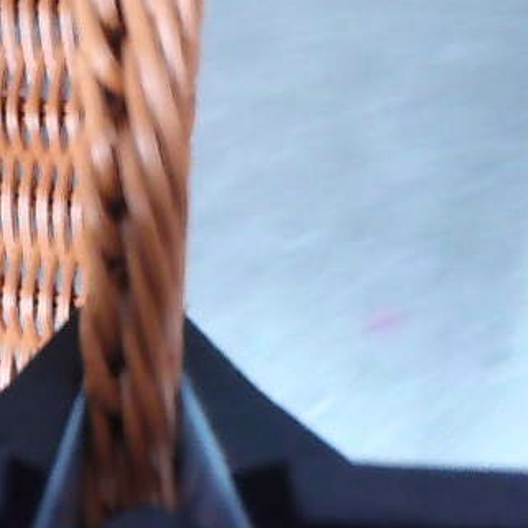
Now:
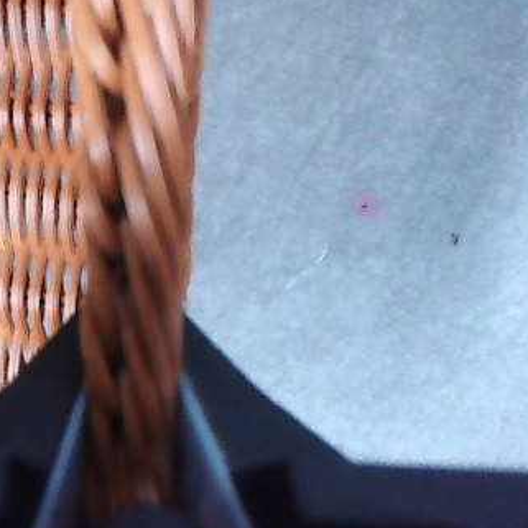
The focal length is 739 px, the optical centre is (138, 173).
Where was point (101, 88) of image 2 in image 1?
moved
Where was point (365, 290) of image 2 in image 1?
[391, 425]
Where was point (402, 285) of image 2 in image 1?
[433, 418]
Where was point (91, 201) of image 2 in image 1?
moved
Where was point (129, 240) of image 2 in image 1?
moved
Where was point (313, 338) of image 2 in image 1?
hidden
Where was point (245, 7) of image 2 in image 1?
[210, 108]
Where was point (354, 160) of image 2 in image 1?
[358, 273]
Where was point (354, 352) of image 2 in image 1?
hidden
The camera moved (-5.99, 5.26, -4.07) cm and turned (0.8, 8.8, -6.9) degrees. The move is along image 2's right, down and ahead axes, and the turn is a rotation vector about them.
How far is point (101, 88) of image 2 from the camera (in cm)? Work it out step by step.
In image 1: it moved, so can't triangulate
Depth ~ 9.3 cm
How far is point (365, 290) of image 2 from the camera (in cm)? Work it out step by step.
In image 1: (391, 425)
Lens distortion: small
Without the rotation = (391, 425) rotated by (-0.8, -8.8, 6.9) degrees = (240, 448)
Parallax in y = 448 - 290 = 158 px
Pixels from centre = 448 - 173 = 275 px
Depth = (focal length * move down - pixels from centre * move ahead) / parallax = (739 * 5.26 - 275 * (-4.07)) / 158 = (3887.14 - (-1119.25)) / 158 = 5006.39 / 158 = 31.7 cm
